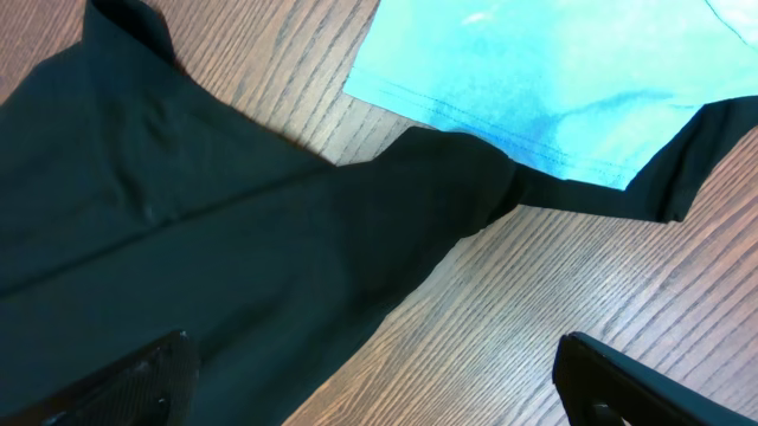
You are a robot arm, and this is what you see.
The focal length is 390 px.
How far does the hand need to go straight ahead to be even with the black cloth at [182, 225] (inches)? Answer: About 7 in, forward only.
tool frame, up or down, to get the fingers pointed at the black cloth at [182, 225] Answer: Move down.
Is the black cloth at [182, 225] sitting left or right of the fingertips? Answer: That's left.
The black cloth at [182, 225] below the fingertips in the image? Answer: No.
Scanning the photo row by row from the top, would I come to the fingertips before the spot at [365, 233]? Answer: No.
